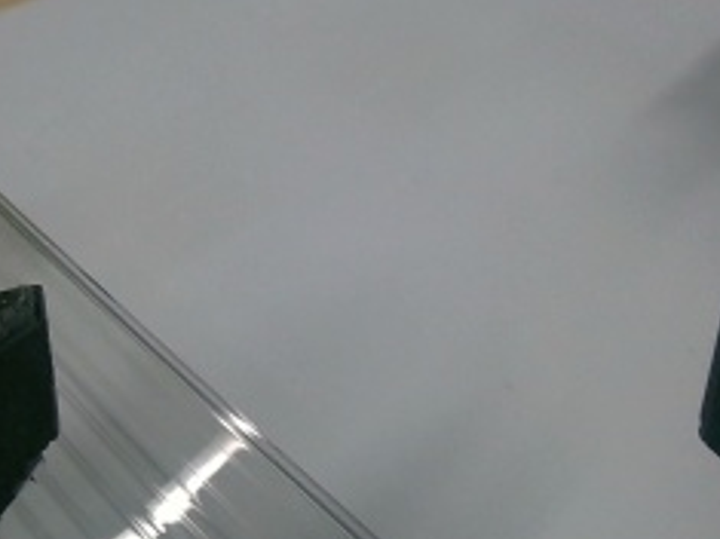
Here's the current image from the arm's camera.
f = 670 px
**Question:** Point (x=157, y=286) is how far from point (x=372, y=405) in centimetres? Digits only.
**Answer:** 9.0

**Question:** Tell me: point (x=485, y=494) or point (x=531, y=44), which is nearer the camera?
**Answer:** point (x=485, y=494)

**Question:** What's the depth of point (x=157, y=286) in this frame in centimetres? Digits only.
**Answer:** 24.2

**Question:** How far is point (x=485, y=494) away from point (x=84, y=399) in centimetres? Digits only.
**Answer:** 13.0

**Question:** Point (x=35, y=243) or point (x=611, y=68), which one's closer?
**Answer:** point (x=35, y=243)

